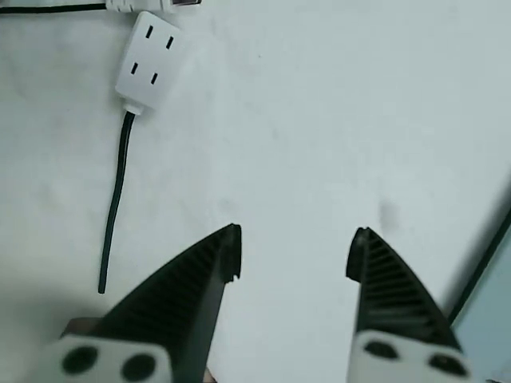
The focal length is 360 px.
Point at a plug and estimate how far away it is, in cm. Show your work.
Position in the image: (148, 72)
Endpoints: (134, 112), (164, 21)
Size in the image = sqrt((164 - 134)^2 + (112 - 21)^2) = 96 px
Actual size ≈ 5.6 cm
Depth = focal length * actual size / size in the image = 360 * 5.6 / 96 = 21.0 cm
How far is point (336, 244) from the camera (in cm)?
26.8
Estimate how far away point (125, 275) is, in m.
0.263
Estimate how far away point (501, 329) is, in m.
0.281
